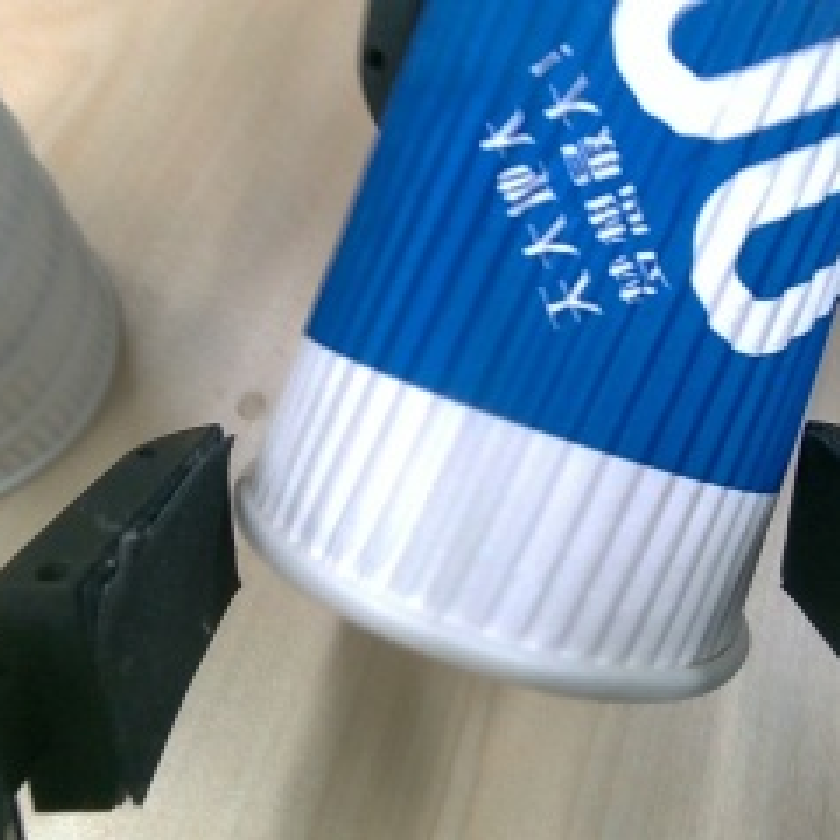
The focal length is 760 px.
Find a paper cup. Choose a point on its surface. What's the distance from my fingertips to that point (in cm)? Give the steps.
Where the fingertips would meet: at (502, 470), depth ≈ 11.4 cm
Paper cup: at (505, 491), depth ≈ 6.5 cm
Forward = object depth − fingertip depth = 6.5 − 11.4 = -4.9 cm
Right of the fingertips ≈ -0.4 cm
Down from the fingertips ≈ -0.1 cm
Total distance = √(forward² + right² + down²) = √((-4.9)² + (-0.4)² + (-0.1)²) = 4.9 cm
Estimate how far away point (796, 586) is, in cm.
9.5
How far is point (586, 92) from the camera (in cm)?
6.2
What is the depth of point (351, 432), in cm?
7.0
